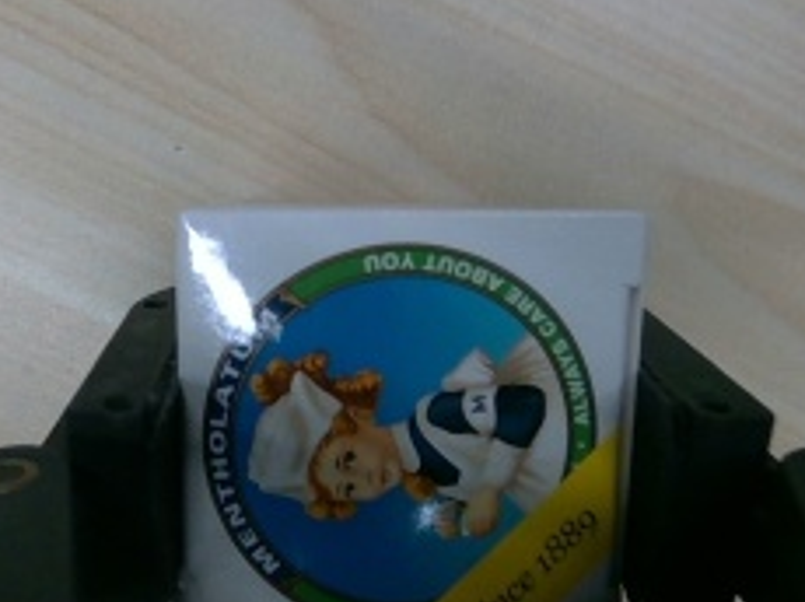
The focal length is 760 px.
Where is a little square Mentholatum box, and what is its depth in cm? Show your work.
Location: (411, 341)
Edge pixels: (188, 432), (625, 438)
Size in the image = sqrt((625 - 188)**2 + (438 - 432)**2) = 437 px
Real size ~ 4.5 cm
Distance from the camera = focal length * real size / size in the image = 760 * 4.5 / 437 = 7.8 cm
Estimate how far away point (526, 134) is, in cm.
13.3
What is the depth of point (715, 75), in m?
0.13
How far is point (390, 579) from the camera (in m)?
0.08
